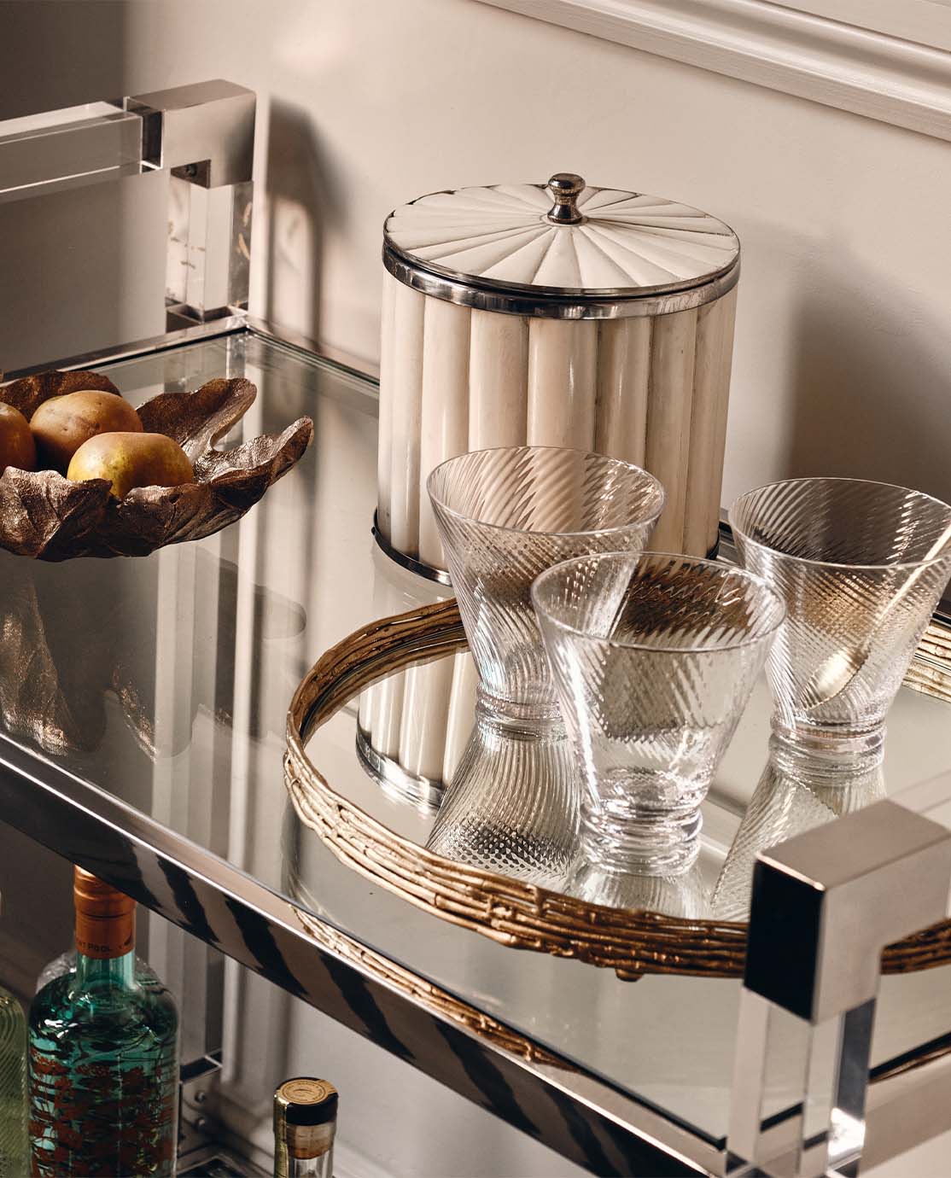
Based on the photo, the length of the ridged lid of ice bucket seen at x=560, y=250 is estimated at 0.16 m.
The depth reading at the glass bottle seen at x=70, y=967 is 1.50 m.
